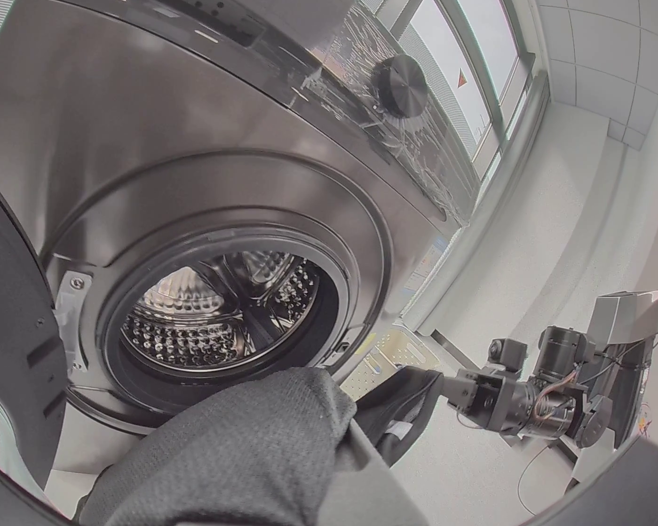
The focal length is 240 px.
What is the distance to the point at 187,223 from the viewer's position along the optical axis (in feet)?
0.558

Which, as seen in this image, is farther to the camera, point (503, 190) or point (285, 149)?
point (503, 190)

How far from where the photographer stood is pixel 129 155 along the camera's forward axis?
116 millimetres

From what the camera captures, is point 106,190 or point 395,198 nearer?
point 106,190

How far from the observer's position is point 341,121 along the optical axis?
18.4cm

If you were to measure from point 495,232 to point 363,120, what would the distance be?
2348mm

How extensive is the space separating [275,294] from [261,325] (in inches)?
5.15

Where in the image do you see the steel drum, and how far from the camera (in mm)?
[223, 313], 597 mm

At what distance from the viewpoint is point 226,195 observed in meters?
0.177

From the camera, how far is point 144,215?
14.6 cm

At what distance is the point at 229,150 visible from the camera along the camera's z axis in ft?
0.507

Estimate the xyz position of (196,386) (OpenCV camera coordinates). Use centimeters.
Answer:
(-21.4, 20.9, 34.3)

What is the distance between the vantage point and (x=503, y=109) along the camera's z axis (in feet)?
5.402

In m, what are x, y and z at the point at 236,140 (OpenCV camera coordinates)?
(-0.063, -0.087, 0.152)

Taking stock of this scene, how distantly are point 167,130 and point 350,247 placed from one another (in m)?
0.224

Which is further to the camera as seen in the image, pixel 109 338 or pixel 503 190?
pixel 503 190

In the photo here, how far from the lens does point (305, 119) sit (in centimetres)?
16.8

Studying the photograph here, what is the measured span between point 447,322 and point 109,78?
8.604 ft
